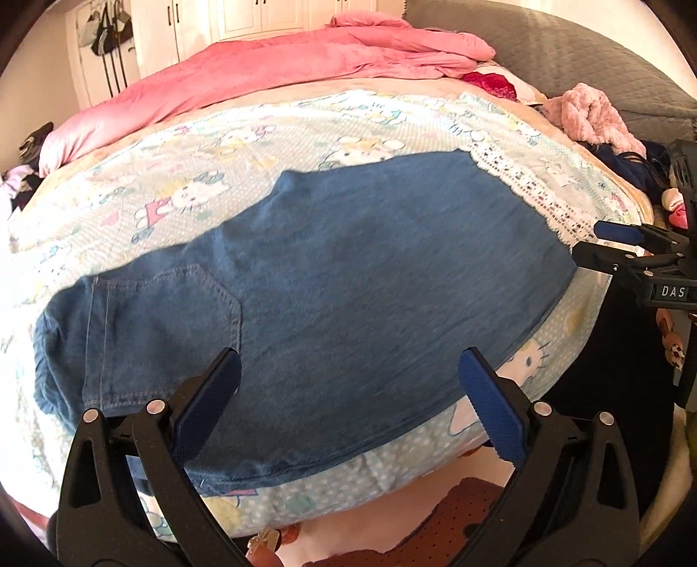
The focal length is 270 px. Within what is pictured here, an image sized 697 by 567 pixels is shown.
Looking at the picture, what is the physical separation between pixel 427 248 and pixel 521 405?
0.146 metres

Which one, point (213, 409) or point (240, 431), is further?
point (240, 431)

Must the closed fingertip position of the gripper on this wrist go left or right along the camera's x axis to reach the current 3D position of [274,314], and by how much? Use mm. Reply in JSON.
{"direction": "left", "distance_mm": 45}

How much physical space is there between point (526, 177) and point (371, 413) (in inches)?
12.24

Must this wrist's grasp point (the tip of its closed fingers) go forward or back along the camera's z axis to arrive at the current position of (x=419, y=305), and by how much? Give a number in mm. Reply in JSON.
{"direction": "forward", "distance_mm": 37}

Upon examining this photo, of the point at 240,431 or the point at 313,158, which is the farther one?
the point at 313,158

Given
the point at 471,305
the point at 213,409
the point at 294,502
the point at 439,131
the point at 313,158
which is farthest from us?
the point at 439,131

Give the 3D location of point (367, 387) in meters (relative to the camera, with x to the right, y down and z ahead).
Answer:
(0.010, 0.059, 0.137)

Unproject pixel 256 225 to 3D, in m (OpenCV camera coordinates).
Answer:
(-0.073, -0.042, 0.203)

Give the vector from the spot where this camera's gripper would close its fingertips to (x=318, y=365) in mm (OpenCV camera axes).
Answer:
(-16, 13, 12)

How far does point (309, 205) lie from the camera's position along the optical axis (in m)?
0.223

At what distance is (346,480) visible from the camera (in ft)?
0.395

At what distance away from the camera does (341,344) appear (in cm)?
15.1

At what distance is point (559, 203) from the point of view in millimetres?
234

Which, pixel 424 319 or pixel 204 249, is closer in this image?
pixel 424 319

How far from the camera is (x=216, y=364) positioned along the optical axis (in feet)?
0.286

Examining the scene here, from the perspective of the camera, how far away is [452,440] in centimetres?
13.9

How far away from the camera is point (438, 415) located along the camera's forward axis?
14.1 centimetres

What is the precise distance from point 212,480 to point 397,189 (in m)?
0.268

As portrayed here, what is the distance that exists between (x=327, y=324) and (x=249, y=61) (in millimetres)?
767

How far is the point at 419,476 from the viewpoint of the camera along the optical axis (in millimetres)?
131

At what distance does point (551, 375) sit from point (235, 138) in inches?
19.68

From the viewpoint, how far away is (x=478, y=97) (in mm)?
551

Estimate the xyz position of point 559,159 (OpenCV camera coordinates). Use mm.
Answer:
(436, -246, 385)

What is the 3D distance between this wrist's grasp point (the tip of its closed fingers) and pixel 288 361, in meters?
0.037

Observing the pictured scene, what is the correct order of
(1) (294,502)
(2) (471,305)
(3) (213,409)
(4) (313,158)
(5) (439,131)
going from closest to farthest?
(3) (213,409) < (1) (294,502) < (2) (471,305) < (4) (313,158) < (5) (439,131)

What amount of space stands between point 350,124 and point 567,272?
36.6 cm
